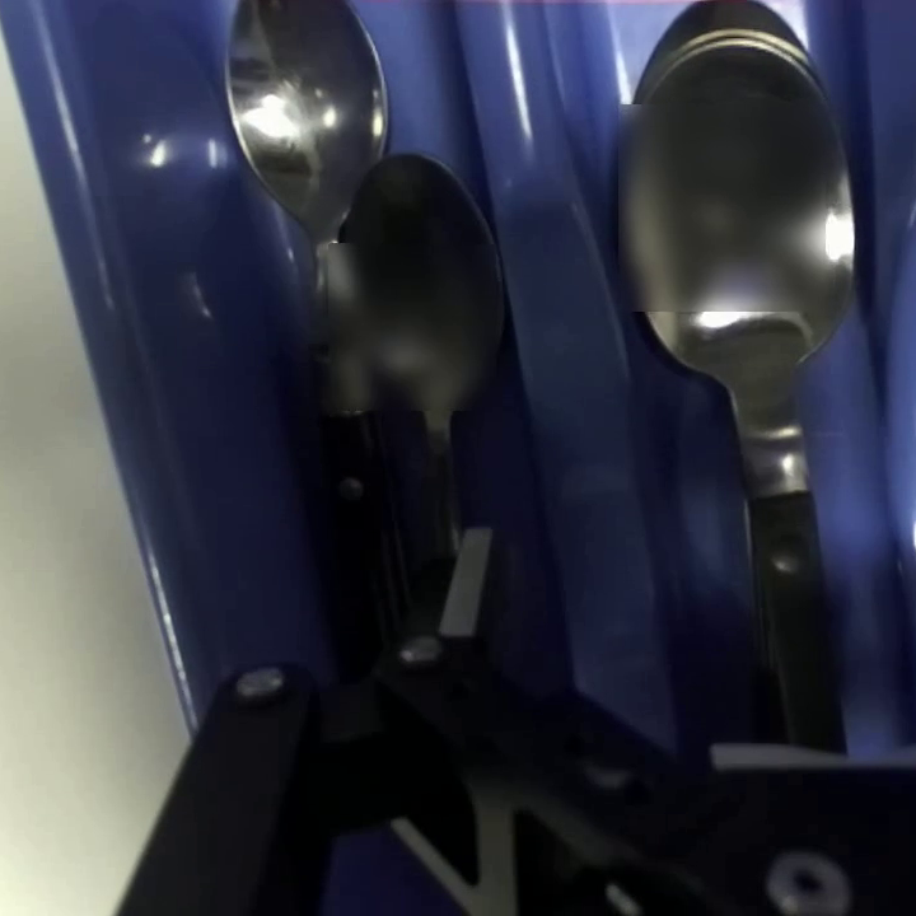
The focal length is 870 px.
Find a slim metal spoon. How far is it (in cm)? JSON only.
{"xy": [416, 239], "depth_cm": 15.9}
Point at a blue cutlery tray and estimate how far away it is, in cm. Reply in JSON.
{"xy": [592, 434], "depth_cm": 16.5}
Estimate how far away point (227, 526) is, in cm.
15.0
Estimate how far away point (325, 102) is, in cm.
15.7
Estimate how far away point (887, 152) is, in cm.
14.7
